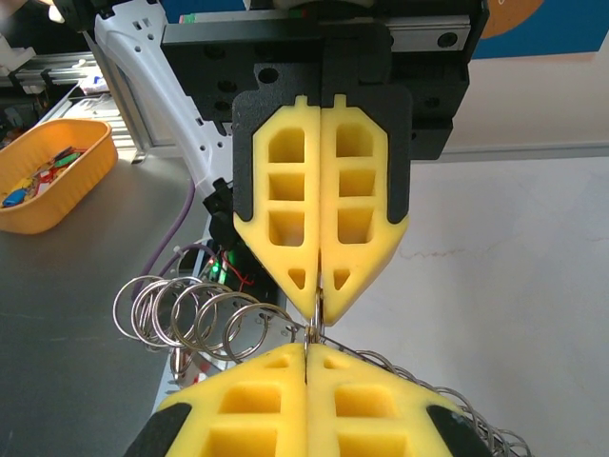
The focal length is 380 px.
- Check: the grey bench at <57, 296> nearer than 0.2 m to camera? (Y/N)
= N.
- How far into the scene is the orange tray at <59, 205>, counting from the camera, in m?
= 0.567
